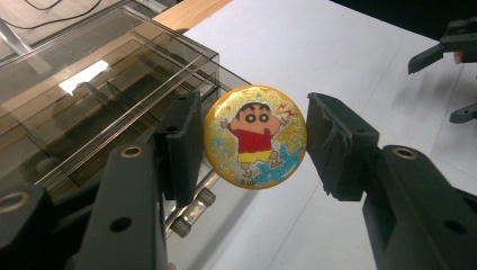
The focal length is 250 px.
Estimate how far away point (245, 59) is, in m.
0.376
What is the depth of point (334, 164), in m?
0.077
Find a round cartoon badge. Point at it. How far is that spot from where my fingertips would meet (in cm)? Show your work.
Where the fingertips would meet: at (249, 124), depth: about 10.8 cm
Round cartoon badge: at (255, 126), depth: about 9.2 cm
Ahead = object depth - fingertip depth = 9.2 - 10.8 = -1.6 cm
Right of the fingertips: about 0.2 cm
Down from the fingertips: about 0.1 cm
Distance = sqrt(ahead^2 + right^2 + down^2) = sqrt((-1.6)^2 + 0.2^2 + 0.1^2) = 1.6 cm
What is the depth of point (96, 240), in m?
0.043
